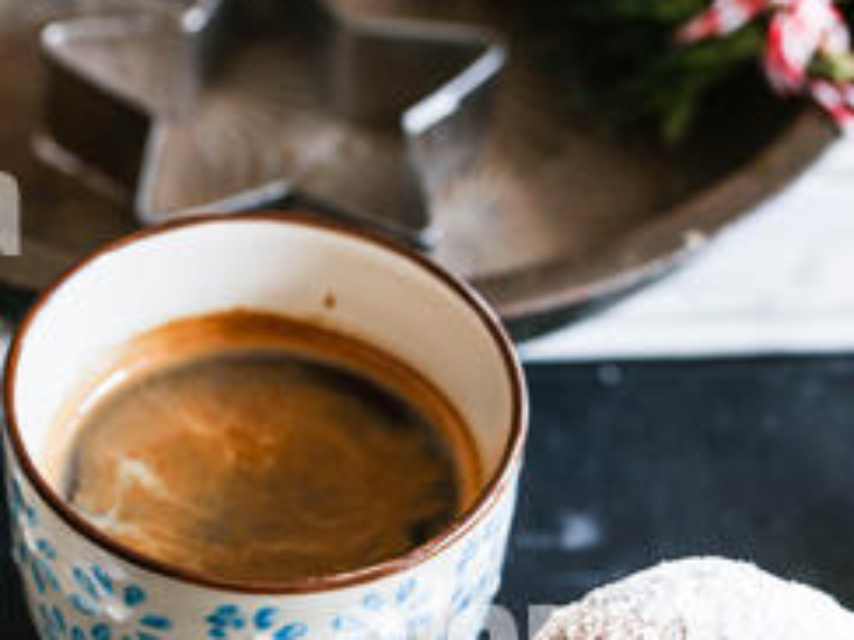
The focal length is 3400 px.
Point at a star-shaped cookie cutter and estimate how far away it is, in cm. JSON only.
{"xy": [267, 99], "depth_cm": 60.4}
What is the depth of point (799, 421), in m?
0.592
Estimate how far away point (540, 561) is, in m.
0.561
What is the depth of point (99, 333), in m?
0.508
